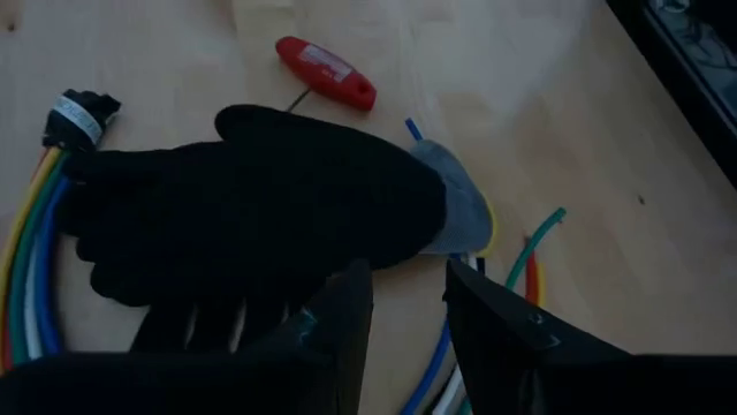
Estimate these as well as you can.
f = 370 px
[request] Which one is closer to the lens, the surface at (x=340, y=331) or the surface at (x=283, y=78), in this image?
[reply] the surface at (x=340, y=331)
[request] From the camera's point of view, is the surface at (x=686, y=214) more than 400 millimeters away? (Y/N)
[reply] N
[request] From this vantage point, how far off is the surface at (x=540, y=274) (millimetres)?
[reply] 224 millimeters
[request] Depth estimate for the surface at (x=427, y=251), please. (Unit: millimetres)
[reply] 193 millimeters
[request] Give me the range from the camera to the surface at (x=380, y=371). (Unit: millimetres)
[reply] 186 millimeters
